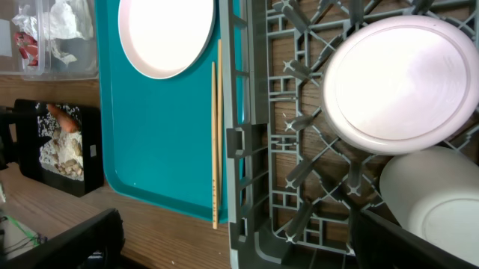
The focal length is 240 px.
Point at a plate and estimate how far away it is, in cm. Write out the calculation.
Location: (401, 85)
Endpoints: (401, 16), (401, 153)
Size in pixels = 153 - 16 = 137 px
True size ≈ 9.6 cm
Distance = focal length * true size / size in pixels = 240 * 9.6 / 137 = 16.8 cm
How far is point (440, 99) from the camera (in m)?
0.16
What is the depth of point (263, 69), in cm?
27.9
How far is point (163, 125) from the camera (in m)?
0.40
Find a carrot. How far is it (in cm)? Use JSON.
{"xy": [67, 122], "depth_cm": 52.1}
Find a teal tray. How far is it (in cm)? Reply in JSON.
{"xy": [155, 110], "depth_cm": 40.9}
